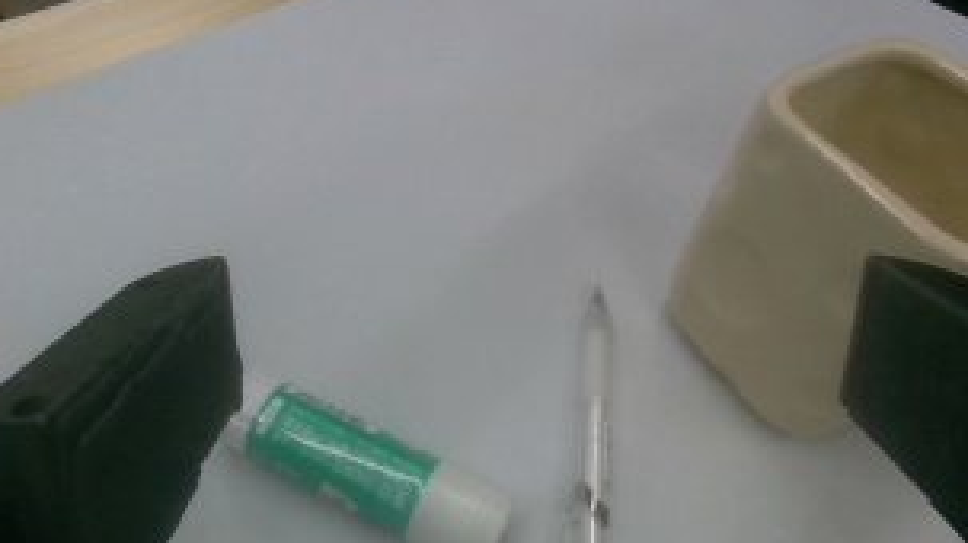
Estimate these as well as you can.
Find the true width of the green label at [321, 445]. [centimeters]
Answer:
About 2.4 centimeters
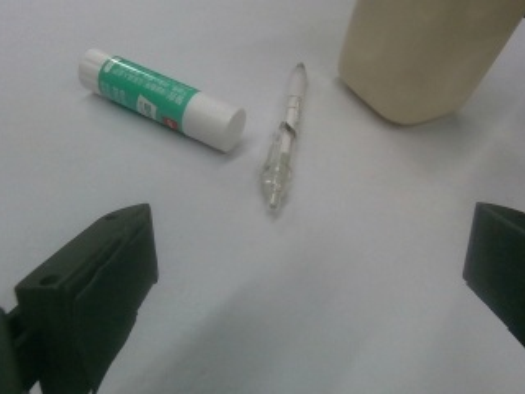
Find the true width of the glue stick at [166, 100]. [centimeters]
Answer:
About 2.3 centimeters
